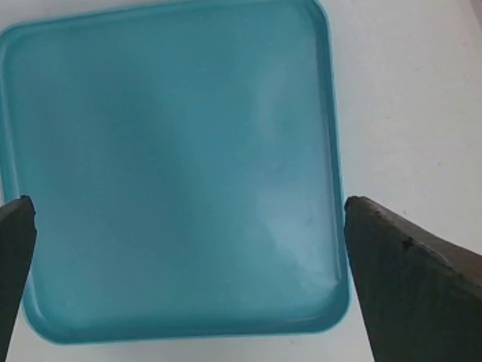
Input: Left or right: in which direction does the square teal lid need to move to be horizontally centred, with the camera kept still?
Output: right
Input: Would the square teal lid be narrow enough for fingers opened to 0.3 metres? Yes or no?
Output: yes
